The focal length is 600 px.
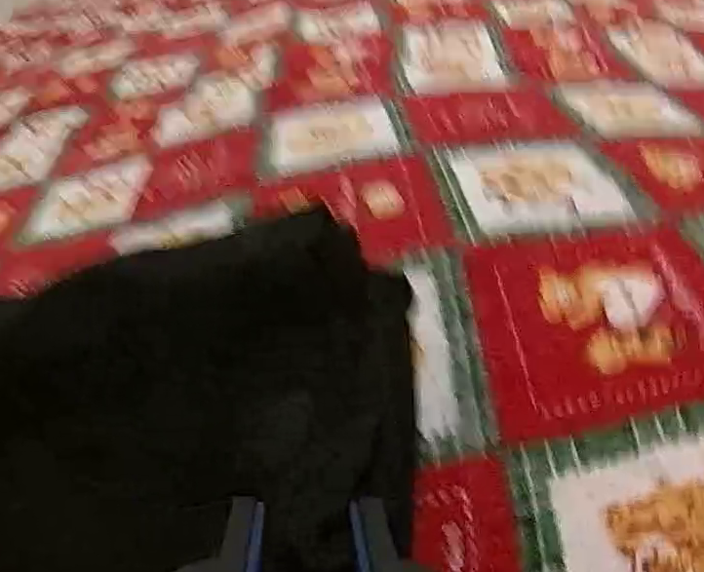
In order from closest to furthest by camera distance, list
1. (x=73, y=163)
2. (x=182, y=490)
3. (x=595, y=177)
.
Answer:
(x=182, y=490)
(x=595, y=177)
(x=73, y=163)

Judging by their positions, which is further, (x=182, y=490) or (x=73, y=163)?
(x=73, y=163)

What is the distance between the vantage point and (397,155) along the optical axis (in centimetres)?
32.8

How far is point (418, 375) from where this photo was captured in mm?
199

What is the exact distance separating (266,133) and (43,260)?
6.59 inches

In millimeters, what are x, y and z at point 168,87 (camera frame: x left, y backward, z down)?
(168, -525, -191)

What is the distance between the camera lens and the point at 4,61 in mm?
792

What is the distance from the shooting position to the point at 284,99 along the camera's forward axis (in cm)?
43.2

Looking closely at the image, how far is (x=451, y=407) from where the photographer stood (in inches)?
7.32

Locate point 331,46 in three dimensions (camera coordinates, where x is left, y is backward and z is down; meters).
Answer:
(0.015, -0.508, -0.216)

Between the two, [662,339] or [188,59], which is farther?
[188,59]

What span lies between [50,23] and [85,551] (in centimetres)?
114.2

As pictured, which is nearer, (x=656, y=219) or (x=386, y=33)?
(x=656, y=219)

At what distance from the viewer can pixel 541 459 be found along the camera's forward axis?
0.163 m

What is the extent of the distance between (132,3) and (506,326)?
96.9 cm

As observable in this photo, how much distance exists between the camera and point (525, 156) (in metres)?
0.305

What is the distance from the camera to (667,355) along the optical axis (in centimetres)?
17.8

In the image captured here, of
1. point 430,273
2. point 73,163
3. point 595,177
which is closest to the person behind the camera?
point 430,273

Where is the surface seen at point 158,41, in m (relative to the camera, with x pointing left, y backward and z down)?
(0.226, -0.659, -0.303)

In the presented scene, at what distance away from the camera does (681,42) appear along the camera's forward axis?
46.6cm

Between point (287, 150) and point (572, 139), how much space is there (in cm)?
17.1

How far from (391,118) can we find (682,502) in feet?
0.963

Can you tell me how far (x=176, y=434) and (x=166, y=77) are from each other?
1.627ft
